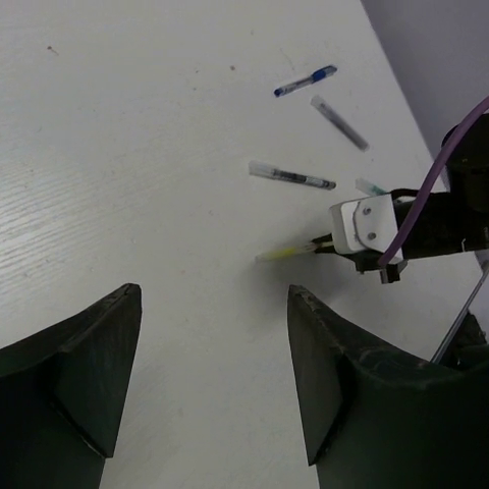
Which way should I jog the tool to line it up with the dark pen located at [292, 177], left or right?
right

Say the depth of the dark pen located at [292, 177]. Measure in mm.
478

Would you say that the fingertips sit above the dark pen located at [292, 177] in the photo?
no

